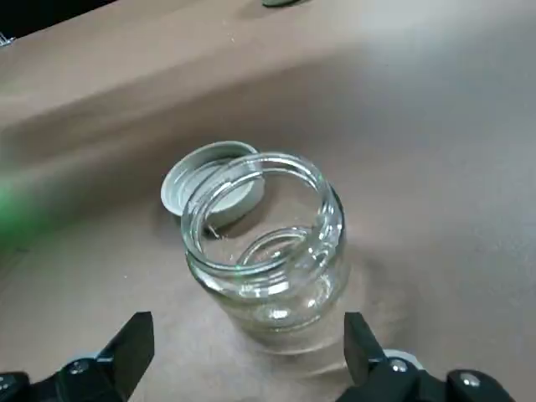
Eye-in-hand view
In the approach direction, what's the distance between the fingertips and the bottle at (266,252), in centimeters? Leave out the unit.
6.6
